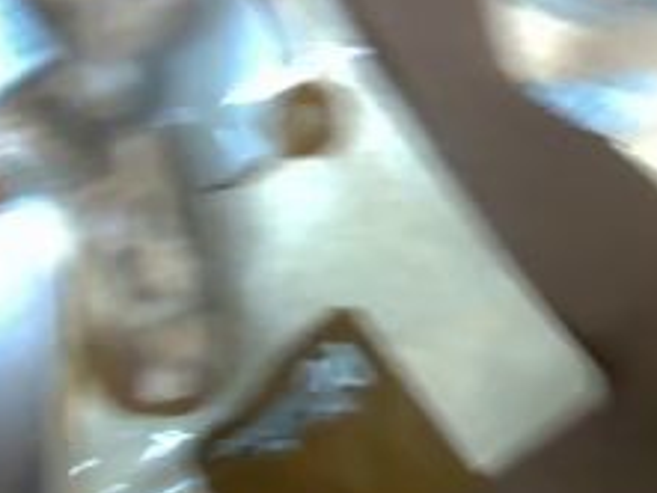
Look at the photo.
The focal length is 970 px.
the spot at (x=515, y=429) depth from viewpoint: 27 cm
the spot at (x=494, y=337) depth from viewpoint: 28 cm
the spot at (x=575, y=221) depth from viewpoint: 29 cm
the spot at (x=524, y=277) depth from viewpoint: 29 cm
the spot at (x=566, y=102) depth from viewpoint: 27 cm
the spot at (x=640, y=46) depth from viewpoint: 25 cm
